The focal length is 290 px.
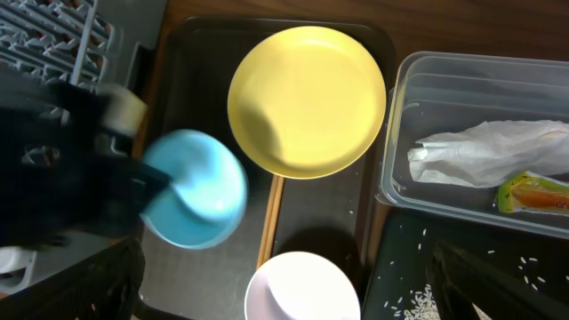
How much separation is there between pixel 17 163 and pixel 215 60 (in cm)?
26.4

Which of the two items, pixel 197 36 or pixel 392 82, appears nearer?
pixel 392 82

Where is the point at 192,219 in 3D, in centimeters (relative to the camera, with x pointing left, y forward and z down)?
(10.8, 34.8, 7.3)

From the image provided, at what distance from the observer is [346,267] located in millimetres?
332

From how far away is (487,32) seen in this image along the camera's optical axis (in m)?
0.33

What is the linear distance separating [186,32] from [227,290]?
0.35 m

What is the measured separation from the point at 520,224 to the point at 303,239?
0.21 metres

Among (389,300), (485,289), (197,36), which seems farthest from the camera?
(197,36)

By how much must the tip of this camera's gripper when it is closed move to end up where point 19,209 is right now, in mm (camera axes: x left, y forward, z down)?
(166, 86, -3)

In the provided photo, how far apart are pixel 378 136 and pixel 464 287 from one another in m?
0.27

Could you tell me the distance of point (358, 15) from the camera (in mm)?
359

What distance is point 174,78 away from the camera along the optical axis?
1.305ft

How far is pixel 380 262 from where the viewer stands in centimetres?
32.6

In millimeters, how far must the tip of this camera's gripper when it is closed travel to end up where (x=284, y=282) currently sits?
268

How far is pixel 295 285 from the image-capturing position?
338 millimetres

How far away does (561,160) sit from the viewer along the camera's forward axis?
0.29 meters

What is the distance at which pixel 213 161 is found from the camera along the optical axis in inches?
13.15

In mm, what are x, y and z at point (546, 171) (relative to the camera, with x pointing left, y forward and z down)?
(-272, 294, 13)

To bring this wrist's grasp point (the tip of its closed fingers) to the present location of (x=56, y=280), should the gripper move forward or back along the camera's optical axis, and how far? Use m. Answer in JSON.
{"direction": "back", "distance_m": 0.031}

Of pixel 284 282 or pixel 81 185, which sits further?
pixel 284 282

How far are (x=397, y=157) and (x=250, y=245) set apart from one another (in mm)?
205

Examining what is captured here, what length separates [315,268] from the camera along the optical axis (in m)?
0.32

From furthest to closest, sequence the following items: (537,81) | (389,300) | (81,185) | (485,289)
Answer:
1. (389,300)
2. (537,81)
3. (81,185)
4. (485,289)

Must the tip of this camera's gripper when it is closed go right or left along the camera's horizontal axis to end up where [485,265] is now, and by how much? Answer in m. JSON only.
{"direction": "right", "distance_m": 0.054}

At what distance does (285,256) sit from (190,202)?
0.14 m

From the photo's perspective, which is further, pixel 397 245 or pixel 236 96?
pixel 236 96

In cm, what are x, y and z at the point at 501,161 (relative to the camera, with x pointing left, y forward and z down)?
(-22.7, 29.5, 0.3)
